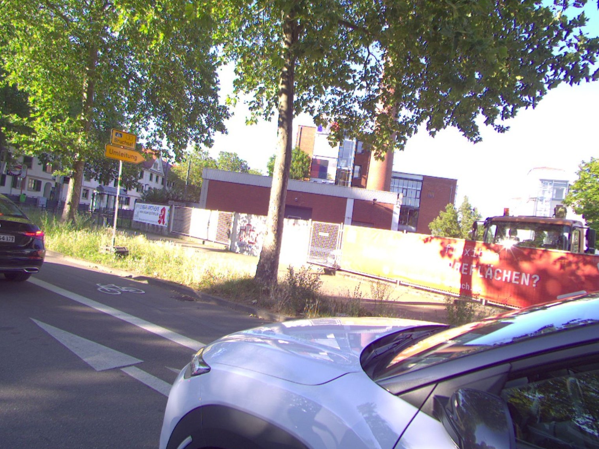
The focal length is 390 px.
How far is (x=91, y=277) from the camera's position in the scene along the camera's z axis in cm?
818

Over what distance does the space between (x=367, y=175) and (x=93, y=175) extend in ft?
131

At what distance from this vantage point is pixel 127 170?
54.5 m

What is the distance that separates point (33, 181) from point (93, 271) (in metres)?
58.9

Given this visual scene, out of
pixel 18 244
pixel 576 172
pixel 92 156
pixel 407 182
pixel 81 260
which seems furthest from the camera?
pixel 407 182

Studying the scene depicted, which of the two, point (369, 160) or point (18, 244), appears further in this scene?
point (369, 160)

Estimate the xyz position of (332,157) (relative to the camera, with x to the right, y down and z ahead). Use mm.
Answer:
(4704, -8920, 54471)

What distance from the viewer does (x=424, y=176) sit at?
62.5m

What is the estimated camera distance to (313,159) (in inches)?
2149

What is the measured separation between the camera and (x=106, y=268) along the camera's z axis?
9.49m

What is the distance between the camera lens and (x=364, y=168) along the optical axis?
63025mm

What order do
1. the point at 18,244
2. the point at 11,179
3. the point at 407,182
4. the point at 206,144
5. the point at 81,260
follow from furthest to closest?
the point at 407,182 → the point at 11,179 → the point at 206,144 → the point at 81,260 → the point at 18,244

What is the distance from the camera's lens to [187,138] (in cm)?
1956

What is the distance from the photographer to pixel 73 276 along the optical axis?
799cm

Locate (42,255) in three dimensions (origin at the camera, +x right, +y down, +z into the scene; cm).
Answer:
(-402, 46, 610)

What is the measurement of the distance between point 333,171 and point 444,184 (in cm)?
2002

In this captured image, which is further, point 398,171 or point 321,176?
point 398,171

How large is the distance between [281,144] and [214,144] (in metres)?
11.2

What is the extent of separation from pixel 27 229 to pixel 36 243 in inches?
9.2

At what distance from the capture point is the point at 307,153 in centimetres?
6334

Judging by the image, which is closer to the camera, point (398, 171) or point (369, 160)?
point (369, 160)

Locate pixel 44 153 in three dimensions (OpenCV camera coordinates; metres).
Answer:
(-10.21, -2.73, 15.72)

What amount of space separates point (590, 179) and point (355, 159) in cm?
3943
